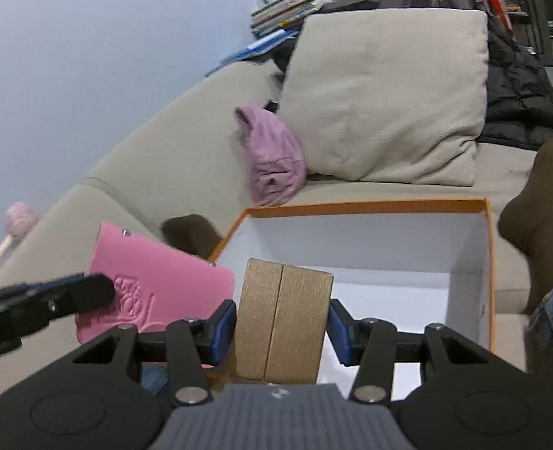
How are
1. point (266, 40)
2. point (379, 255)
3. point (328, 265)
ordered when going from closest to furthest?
point (379, 255), point (328, 265), point (266, 40)

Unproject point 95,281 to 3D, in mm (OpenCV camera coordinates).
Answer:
(-90, 27, 131)

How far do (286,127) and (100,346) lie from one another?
57.2 centimetres

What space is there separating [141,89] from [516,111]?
2.995 ft

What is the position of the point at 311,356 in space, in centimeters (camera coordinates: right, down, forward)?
(1.5, 5.5, 11.9)

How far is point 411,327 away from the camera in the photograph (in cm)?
30.1

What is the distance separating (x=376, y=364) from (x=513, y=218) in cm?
38.8

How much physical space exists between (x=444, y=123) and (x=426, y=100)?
52mm

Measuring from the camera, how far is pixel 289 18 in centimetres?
99.8

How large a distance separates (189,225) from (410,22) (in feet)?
1.924

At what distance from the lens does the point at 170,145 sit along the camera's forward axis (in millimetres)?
568

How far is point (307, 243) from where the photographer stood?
39.9 cm

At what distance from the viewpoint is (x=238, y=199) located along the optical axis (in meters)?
0.624

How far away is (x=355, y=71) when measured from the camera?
51.7 cm

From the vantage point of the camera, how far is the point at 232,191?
61.5 cm

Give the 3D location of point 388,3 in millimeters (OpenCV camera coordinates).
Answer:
(454, -917, 948)

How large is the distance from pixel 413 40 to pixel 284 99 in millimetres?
306

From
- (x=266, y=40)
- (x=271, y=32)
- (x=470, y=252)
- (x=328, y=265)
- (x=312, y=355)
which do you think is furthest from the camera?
(x=271, y=32)

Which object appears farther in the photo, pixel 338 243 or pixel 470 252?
pixel 338 243

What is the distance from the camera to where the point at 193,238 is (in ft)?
1.652

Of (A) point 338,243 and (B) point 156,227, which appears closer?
(A) point 338,243

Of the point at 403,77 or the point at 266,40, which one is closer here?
the point at 403,77

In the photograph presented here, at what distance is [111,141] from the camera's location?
68.5 centimetres
